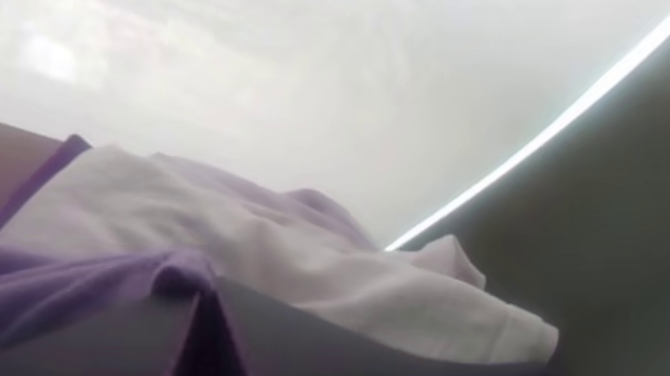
### How far is pixel [421, 270] to pixel [504, 32]? Answer in millimetres. Format: JSON
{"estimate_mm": 382}

### How far is pixel [441, 331] to pixel [121, 6]? Answer in millimetres. Format: JSON
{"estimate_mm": 454}

### How far is pixel [419, 182] to pixel [534, 131]? Answer in millimetres. Format: JSON
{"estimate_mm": 189}

### Pixel [121, 6] or pixel [441, 331]: which one is nearer the camera? Format: JSON
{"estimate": "pixel [441, 331]"}

### What's the extra depth of pixel [419, 182] beyond pixel [634, 107]? Answer in millimetres. Format: JSON
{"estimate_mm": 177}

### How far into the scene is pixel [504, 32], counting from the camera? Answer in millimetres. Format: JSON
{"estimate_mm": 527}

### Range to pixel [534, 131]? Answer in millimetres. Format: JSON
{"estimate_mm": 648}

